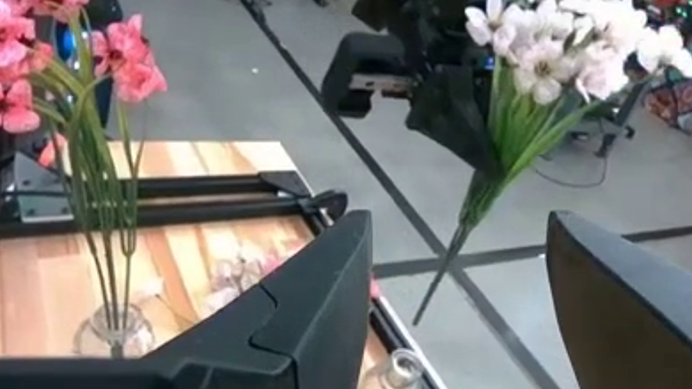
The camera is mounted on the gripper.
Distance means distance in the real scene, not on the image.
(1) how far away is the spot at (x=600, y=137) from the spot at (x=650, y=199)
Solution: 0.55 meters
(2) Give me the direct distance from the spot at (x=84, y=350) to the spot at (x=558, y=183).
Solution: 3.08 meters
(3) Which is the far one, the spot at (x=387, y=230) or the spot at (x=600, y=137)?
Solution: the spot at (x=600, y=137)
